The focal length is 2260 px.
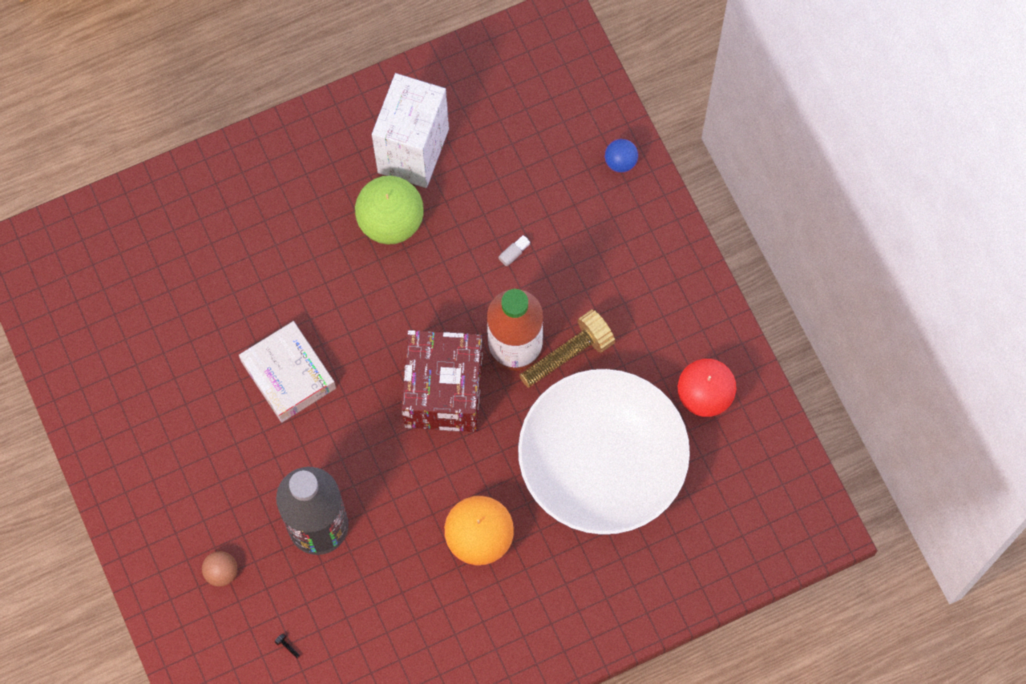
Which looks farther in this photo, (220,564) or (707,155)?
(707,155)

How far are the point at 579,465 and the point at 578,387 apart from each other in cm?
9.1

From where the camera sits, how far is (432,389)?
2.564 meters

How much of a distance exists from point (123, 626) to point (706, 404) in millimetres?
1141

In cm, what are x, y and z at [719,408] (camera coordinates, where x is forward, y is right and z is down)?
(258.8, 23.7, 7.6)

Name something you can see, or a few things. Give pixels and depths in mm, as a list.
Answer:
- box (410, 130): 2616 mm
- bolt (287, 645): 2538 mm

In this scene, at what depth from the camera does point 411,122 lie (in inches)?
103.11

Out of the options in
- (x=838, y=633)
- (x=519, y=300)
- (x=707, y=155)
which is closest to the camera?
(x=519, y=300)

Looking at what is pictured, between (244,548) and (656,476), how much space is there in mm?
479

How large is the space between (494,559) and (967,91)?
730 millimetres

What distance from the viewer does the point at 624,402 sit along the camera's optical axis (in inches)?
103.06

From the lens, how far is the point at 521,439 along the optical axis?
2570mm

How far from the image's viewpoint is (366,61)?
3.605m

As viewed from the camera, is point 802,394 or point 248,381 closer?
point 248,381

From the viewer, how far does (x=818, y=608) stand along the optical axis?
130.92 inches

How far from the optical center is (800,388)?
3432 mm

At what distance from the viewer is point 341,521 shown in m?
2.516

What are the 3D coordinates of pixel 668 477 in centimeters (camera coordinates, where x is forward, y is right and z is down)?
(258.3, 17.8, 15.5)
